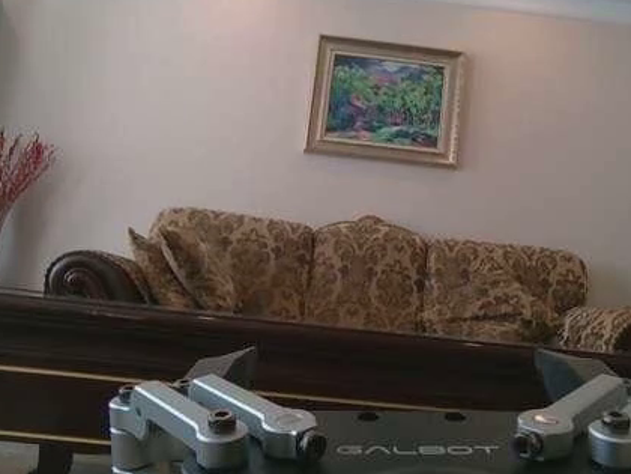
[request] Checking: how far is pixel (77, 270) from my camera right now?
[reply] 2.12 m or so.
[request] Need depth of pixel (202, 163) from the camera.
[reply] Close to 3.12 m.
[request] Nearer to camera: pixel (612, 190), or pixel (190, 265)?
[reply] It looks like pixel (190, 265) is nearer.
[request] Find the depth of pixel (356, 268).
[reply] Around 2.71 m.
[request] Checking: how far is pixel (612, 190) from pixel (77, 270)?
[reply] Approximately 2.60 m.
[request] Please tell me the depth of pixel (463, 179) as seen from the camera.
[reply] Maybe 3.06 m.
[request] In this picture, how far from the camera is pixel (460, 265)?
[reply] About 2.66 m from the camera.
